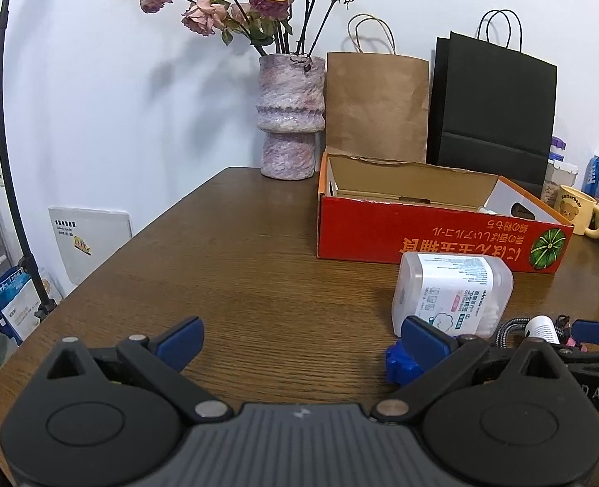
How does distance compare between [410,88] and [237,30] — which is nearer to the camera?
[237,30]

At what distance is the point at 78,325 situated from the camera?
0.215m

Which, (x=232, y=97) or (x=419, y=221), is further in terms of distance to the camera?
(x=232, y=97)

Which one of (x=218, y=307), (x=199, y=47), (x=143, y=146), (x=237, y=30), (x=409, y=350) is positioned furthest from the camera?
(x=143, y=146)

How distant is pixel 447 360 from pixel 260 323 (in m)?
0.182

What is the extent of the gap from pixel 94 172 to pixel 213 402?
3.237 ft

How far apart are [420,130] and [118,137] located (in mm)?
770

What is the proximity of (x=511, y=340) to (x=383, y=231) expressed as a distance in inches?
6.59

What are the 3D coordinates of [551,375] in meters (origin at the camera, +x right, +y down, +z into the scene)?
(0.077, 0.041, 0.065)

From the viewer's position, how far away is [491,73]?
43.7 centimetres

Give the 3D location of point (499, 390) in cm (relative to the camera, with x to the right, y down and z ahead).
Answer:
(4.8, 3.6, 5.7)

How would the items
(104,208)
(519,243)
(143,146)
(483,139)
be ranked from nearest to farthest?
(519,243), (483,139), (143,146), (104,208)

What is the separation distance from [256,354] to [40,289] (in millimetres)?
710

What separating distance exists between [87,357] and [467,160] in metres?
0.619

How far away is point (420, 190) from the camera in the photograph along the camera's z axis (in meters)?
0.511

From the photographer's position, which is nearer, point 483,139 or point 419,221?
point 419,221

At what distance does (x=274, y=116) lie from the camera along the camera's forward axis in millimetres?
531

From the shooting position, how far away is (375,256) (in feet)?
1.063

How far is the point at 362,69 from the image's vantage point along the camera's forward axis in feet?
1.748

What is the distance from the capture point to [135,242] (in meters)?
0.351

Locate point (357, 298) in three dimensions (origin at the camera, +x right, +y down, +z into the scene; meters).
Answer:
(0.053, 0.050, 0.274)

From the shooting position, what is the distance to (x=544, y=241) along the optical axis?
290 mm

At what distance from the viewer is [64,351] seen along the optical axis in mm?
72
